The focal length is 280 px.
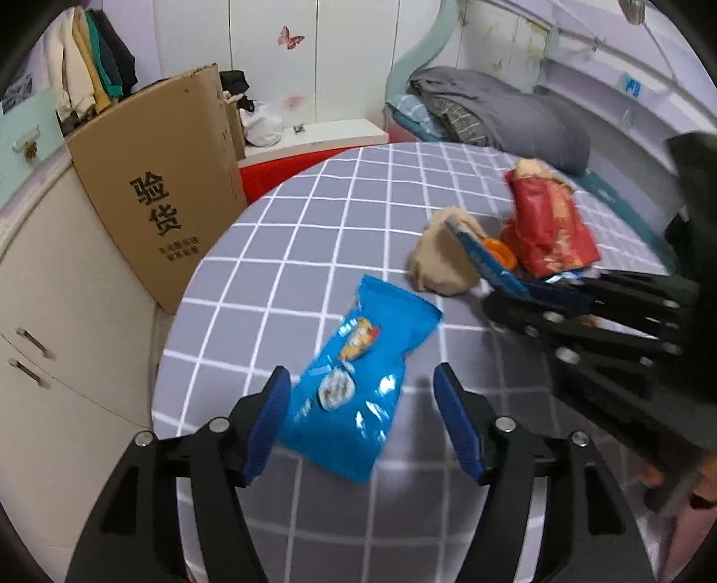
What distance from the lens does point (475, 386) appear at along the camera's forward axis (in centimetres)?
12.9

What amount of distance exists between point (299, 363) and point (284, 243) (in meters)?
0.091

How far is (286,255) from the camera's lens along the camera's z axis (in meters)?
0.179

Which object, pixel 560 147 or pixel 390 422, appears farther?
pixel 560 147

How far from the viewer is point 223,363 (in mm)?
132

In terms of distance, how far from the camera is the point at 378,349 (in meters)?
0.129

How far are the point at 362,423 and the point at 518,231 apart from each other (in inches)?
6.12

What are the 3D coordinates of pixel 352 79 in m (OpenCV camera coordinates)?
(-0.040, -1.104, 1.057)

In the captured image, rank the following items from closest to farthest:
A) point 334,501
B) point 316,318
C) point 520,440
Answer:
point 520,440 → point 334,501 → point 316,318

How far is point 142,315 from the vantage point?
0.773m

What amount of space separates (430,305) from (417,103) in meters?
1.359

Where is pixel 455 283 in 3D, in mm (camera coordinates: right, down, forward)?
(55, -9, 153)

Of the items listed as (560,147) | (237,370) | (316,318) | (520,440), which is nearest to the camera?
(520,440)

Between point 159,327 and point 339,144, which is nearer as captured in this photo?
point 159,327

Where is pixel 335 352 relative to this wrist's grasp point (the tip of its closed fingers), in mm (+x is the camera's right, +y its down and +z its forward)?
(-12, -9, 3)

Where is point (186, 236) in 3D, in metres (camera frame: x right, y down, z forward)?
(-0.547, -0.200, 0.728)

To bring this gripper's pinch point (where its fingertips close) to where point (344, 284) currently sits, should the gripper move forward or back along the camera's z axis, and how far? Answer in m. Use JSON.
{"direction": "forward", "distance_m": 0.035}

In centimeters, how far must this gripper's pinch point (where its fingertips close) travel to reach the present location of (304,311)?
4.8

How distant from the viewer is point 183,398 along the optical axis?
119 mm

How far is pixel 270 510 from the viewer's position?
90 millimetres

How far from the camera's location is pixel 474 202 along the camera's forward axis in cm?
22.8

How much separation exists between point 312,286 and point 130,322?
912 mm

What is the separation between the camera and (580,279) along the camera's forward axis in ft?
0.388

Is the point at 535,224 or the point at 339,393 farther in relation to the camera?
the point at 535,224

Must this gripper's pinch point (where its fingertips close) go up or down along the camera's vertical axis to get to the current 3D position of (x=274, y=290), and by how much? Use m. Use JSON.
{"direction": "up", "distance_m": 0.040}

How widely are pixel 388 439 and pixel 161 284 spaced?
3.397ft

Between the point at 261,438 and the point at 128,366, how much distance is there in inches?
35.23
